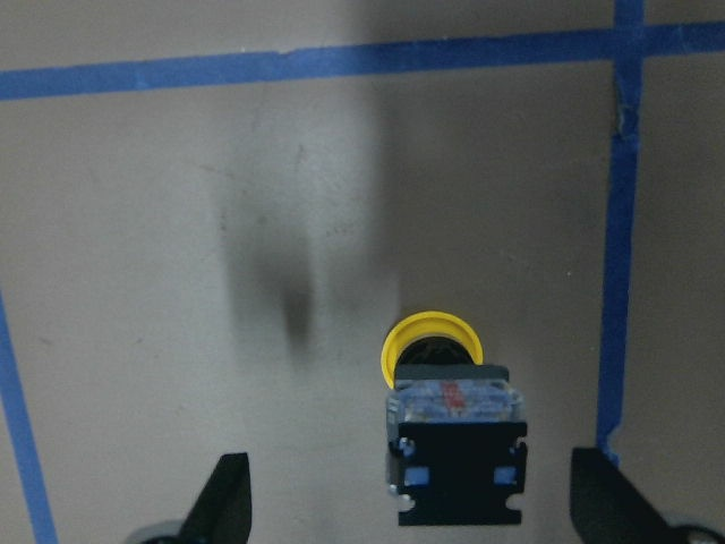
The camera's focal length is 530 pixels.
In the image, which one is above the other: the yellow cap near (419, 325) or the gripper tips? the yellow cap near (419, 325)
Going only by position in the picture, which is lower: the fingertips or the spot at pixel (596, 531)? the spot at pixel (596, 531)
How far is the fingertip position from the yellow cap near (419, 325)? 2.2in
